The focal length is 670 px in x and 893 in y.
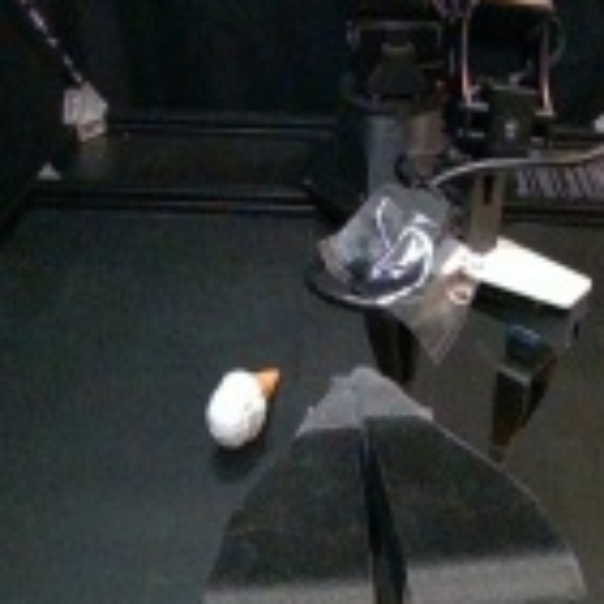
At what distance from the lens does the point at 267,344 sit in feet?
2.029

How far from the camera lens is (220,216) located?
800 millimetres

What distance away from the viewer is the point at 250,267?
28.19 inches

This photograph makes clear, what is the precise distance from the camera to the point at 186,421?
55.9cm

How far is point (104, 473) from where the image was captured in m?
0.526

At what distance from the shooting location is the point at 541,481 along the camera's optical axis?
0.514 meters

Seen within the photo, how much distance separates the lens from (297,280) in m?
0.688

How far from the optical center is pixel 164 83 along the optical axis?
104.8 cm

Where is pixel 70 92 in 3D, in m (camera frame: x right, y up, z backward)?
(-0.337, 0.230, -0.984)

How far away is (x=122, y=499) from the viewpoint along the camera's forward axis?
0.508 m
